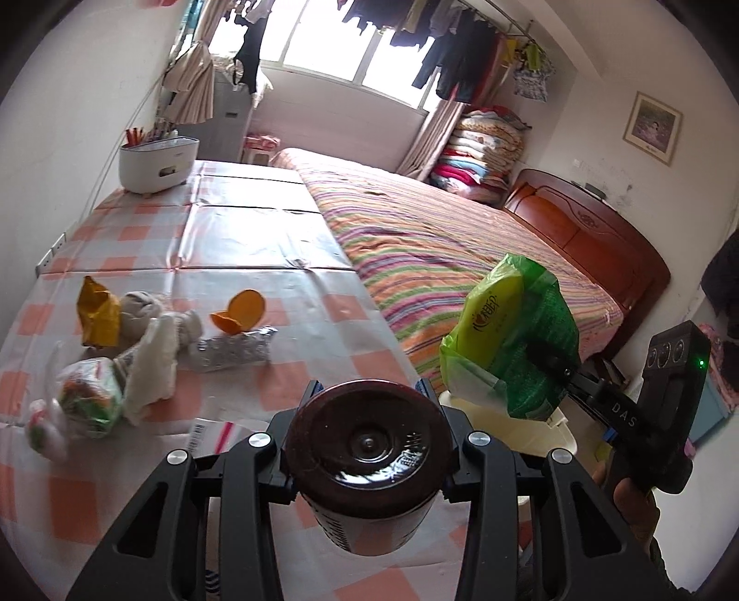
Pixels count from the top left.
How far off is pixel (184, 327) from pixel (171, 362), in cm?
Answer:
5.1 centimeters
How far off is pixel (478, 185) from pixel (166, 278), in cm?
Answer:
260.6 centimeters
How far off is pixel (532, 270) from pixel (576, 118), in cm?
Answer:
280.9 centimeters
Where along the depth axis is pixel (478, 185), counting from the camera, in cm?
Answer:
228.2 centimeters
